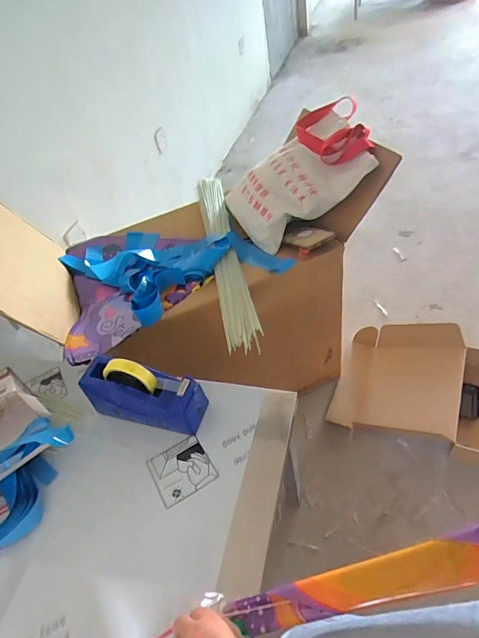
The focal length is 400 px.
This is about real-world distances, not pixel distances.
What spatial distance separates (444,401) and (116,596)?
913 mm

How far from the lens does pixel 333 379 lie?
1.194 metres

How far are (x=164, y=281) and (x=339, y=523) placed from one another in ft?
2.322

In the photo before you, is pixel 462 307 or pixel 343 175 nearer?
pixel 343 175

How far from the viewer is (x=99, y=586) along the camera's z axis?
0.532 meters

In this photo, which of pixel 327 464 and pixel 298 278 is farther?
pixel 327 464

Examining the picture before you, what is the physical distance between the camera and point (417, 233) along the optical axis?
156.9cm

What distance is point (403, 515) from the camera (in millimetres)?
957

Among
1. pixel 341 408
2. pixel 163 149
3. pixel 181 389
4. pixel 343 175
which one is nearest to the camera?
pixel 181 389

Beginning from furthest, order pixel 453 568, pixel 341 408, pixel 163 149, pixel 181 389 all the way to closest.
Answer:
pixel 163 149, pixel 341 408, pixel 181 389, pixel 453 568

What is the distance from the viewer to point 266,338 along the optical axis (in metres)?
1.020

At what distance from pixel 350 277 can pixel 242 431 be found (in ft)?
3.056

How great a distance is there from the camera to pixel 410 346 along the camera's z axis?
1174mm

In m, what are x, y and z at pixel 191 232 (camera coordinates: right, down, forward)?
(-0.135, -0.242, 1.102)

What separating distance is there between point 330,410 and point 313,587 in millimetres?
694

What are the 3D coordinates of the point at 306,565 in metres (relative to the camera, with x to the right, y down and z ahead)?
(0.152, 0.560, 0.902)

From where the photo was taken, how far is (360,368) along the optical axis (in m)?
1.221

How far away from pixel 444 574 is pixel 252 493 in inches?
10.46

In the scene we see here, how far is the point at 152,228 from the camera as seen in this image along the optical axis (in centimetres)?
107.5

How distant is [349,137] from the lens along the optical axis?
84.2 centimetres

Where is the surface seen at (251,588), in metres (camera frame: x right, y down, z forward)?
(0.015, 0.347, 0.511)

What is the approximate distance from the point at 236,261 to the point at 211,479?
18.18 inches
